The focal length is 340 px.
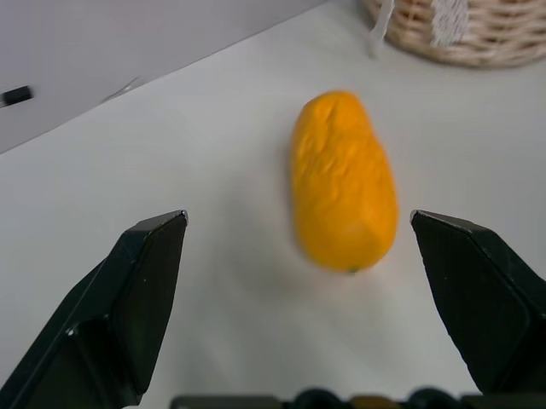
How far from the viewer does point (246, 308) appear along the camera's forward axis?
173 mm

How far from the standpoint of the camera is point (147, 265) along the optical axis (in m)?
0.071

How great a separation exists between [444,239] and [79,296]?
85 mm

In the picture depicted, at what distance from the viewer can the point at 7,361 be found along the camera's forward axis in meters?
0.176

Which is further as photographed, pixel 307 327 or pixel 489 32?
pixel 489 32

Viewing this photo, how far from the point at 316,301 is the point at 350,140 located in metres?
0.084

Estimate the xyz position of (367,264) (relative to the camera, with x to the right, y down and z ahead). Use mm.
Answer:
(41, 25, 145)

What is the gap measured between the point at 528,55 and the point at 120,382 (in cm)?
36.4

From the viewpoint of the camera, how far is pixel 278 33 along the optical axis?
334 millimetres

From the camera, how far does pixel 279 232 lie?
7.84 inches

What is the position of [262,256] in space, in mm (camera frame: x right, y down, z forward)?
(-6, 28, 190)

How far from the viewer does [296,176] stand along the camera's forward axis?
6.72 inches

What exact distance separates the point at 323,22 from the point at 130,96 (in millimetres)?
206

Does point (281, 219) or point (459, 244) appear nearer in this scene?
point (459, 244)

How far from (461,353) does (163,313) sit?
7.2cm

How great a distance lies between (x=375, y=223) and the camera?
14.0 centimetres

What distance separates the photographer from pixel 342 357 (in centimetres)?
15.8

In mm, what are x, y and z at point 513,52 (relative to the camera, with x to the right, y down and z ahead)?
(203, -132, 278)

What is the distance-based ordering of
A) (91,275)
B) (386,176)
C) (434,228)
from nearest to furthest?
1. (91,275)
2. (434,228)
3. (386,176)

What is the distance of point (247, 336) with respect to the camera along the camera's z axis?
166 mm

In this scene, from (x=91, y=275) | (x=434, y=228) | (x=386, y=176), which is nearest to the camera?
(x=91, y=275)

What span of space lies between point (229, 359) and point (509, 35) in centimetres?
32.2

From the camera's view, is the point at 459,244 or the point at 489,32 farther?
the point at 489,32
